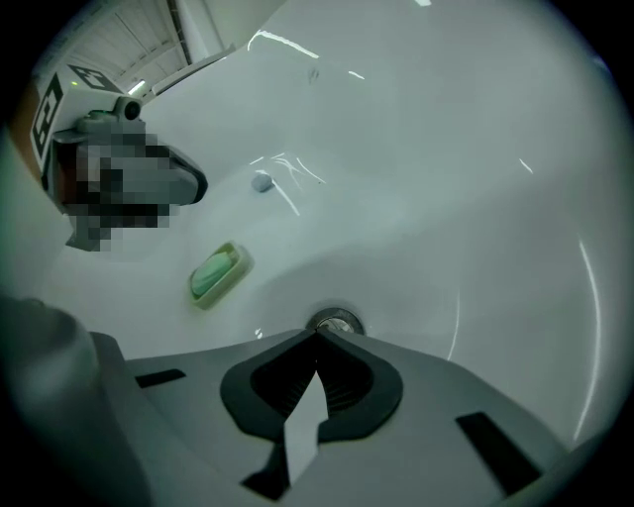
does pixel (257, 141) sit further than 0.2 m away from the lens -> Yes.
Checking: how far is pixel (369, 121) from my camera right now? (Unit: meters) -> Roughly 0.198 m.
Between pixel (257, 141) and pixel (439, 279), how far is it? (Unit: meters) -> Roughly 0.620 m.
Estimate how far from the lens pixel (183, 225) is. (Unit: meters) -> Roughly 0.339 m.
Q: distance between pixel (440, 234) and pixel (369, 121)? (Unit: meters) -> Roughly 0.216 m.
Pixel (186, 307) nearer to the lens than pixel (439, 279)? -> No.
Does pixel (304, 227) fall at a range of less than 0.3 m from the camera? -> Yes.
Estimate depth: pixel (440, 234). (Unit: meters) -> Roughly 0.173 m.
